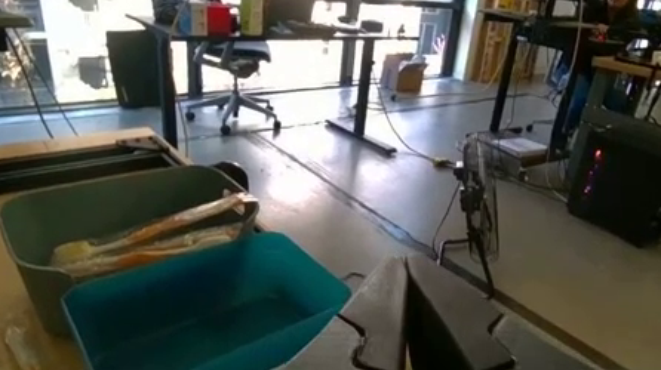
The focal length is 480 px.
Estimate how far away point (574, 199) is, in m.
2.73
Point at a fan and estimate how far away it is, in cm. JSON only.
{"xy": [472, 169], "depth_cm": 193.2}
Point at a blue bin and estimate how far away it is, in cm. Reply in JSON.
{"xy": [215, 313], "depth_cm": 43.2}
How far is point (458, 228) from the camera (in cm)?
238.9
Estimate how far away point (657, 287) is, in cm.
213.4
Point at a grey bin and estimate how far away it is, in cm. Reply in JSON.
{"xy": [83, 210], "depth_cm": 46.8}
